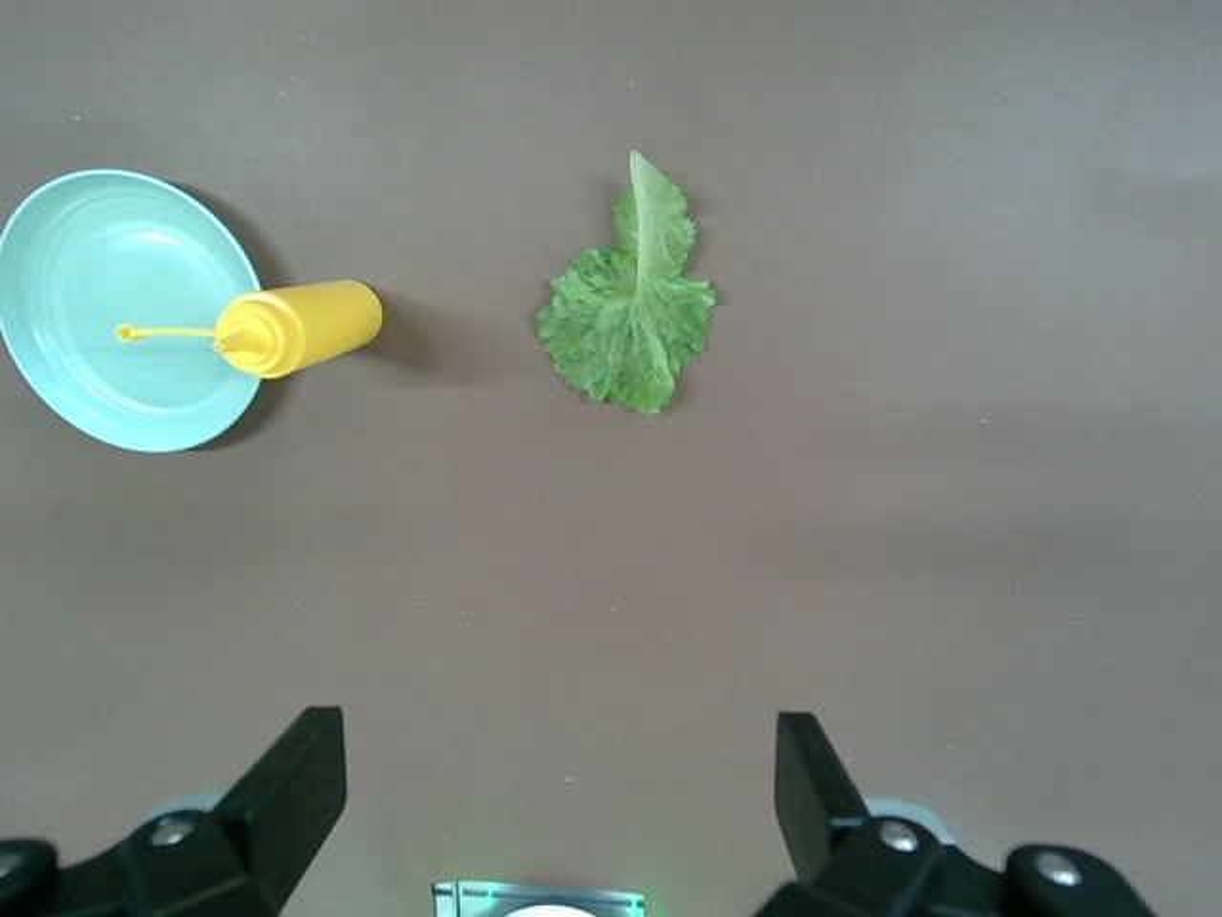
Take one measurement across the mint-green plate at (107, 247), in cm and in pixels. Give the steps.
Actual size: about 19.7 cm
Opposite edges: (129, 172), (129, 447)
Apparent size = 447 - 172 = 275 px
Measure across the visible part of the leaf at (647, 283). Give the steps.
Actual size: about 14.1 cm
Opposite edges: (581, 390), (688, 217)
Apparent size = sqrt((688 - 581)^2 + (390 - 217)^2) = 203 px
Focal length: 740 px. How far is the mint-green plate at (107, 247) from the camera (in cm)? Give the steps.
Distance = focal length * actual size / apparent size = 740 * 19.7 / 275 = 53.0 cm
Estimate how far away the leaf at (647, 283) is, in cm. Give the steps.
Distance = focal length * actual size / apparent size = 740 * 14.1 / 203 = 51.4 cm
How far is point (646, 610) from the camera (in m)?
0.596
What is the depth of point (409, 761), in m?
0.648
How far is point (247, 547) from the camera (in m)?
0.597
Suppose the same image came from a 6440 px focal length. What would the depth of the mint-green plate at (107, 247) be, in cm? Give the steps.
Distance = focal length * actual size / apparent size = 6440 * 19.7 / 275 = 461.3 cm
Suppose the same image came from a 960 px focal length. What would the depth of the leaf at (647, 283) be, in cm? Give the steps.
Distance = focal length * actual size / apparent size = 960 * 14.1 / 203 = 66.7 cm
